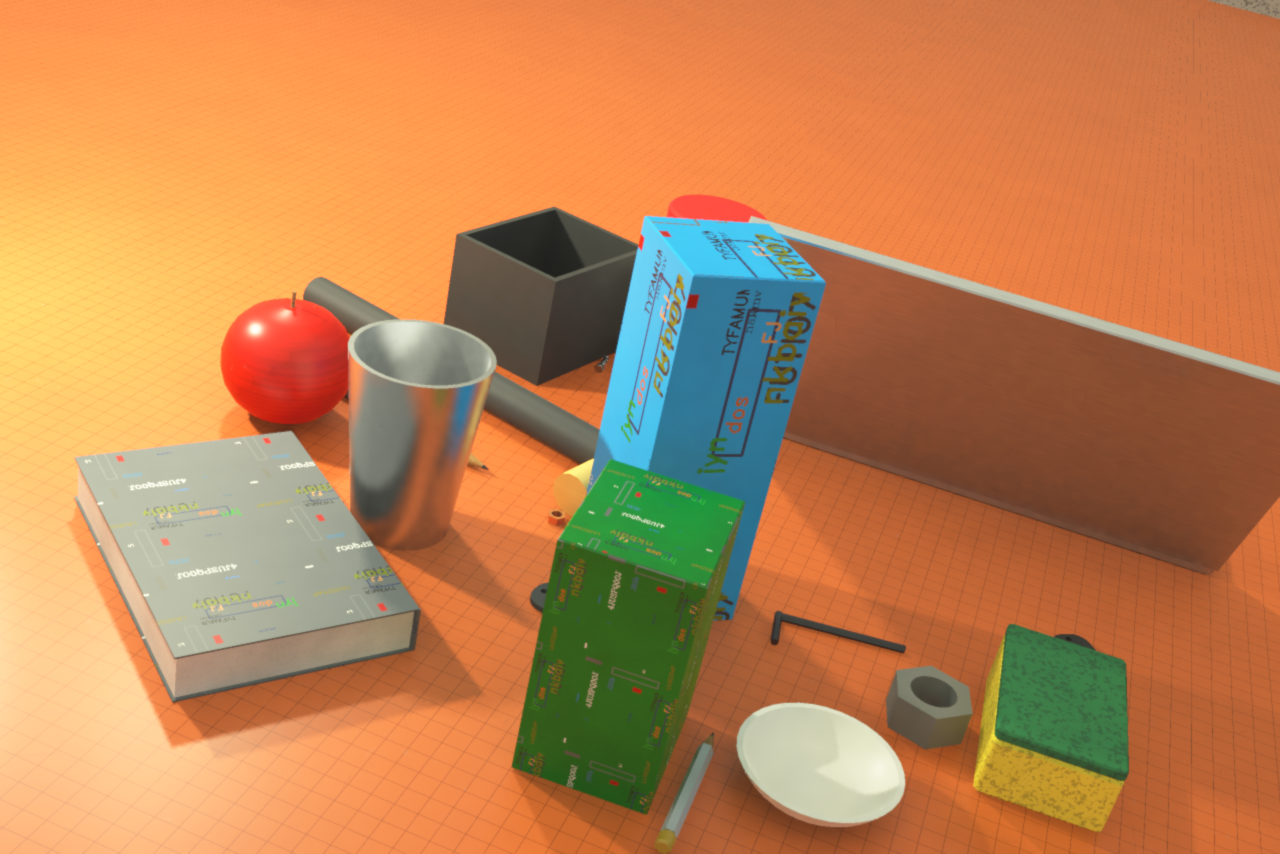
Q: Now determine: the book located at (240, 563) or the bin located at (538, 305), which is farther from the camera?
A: the bin
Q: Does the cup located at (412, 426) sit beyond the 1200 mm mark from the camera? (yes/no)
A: no
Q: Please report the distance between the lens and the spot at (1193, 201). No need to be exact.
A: ~1747 mm
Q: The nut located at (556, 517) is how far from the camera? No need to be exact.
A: ~841 mm
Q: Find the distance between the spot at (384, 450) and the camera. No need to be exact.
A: ~754 mm
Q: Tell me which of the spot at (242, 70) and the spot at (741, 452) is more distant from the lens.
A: the spot at (242, 70)
